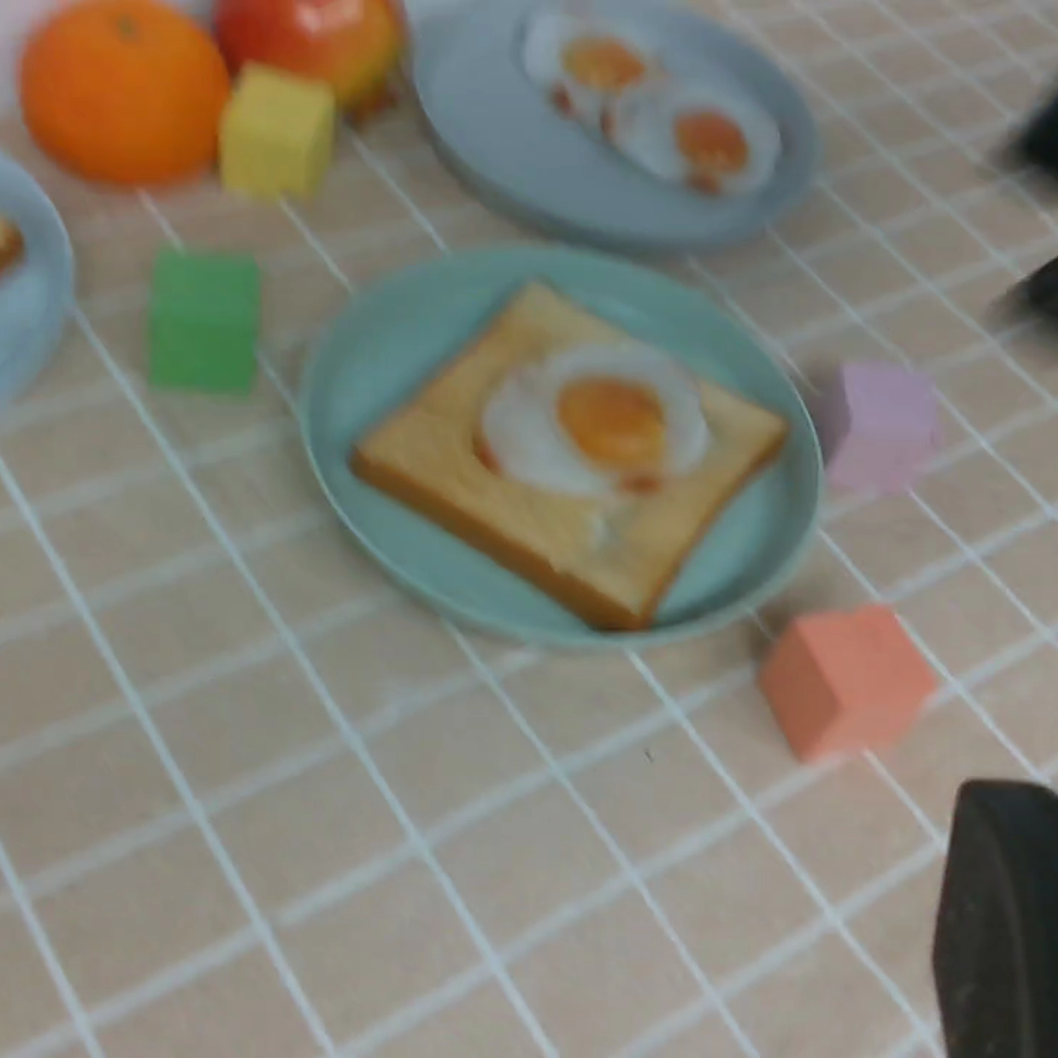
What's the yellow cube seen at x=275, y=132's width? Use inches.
The physical width of the yellow cube seen at x=275, y=132 comes out to 2 inches.
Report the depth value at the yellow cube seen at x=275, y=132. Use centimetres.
Seen from the camera, the yellow cube seen at x=275, y=132 lies at a depth of 51 centimetres.
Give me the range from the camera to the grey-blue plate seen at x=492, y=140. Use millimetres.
The estimated depth of the grey-blue plate seen at x=492, y=140 from the camera is 587 millimetres.
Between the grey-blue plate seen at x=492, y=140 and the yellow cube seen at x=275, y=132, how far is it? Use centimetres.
The estimated distance from the grey-blue plate seen at x=492, y=140 to the yellow cube seen at x=275, y=132 is 11 centimetres.
